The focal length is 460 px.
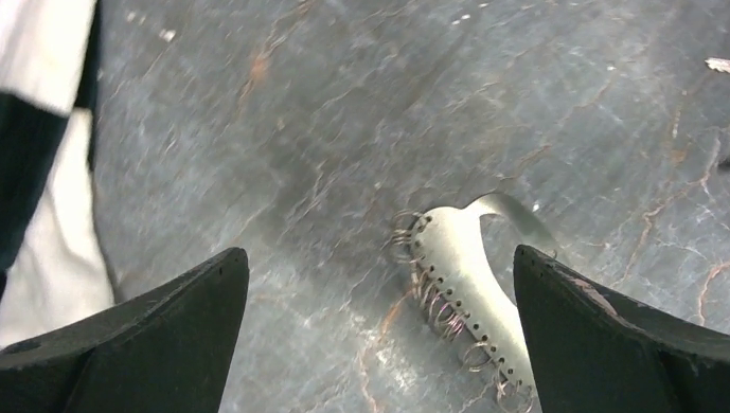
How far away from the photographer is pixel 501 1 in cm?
28.7

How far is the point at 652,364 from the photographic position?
0.071 metres

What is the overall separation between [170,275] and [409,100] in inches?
7.37

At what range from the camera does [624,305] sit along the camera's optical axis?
3.70 inches

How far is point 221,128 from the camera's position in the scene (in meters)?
0.286

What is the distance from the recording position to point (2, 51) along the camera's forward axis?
22.3 centimetres

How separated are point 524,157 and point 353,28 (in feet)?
0.454

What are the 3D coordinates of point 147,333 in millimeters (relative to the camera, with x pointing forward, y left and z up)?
(89, 41, -24)

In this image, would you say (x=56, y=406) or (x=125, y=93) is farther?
(x=125, y=93)

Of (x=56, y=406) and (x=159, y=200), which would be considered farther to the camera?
(x=159, y=200)

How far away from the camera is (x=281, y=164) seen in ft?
0.949

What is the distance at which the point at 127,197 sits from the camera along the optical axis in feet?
0.940

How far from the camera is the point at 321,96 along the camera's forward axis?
0.942 feet

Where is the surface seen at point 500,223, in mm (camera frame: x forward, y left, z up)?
(300, -90, -12)

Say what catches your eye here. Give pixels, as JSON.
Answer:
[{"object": "keyring", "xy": [463, 282]}]

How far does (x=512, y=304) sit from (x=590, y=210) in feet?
0.273

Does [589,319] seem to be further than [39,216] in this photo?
No

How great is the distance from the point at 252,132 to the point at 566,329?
0.751 feet
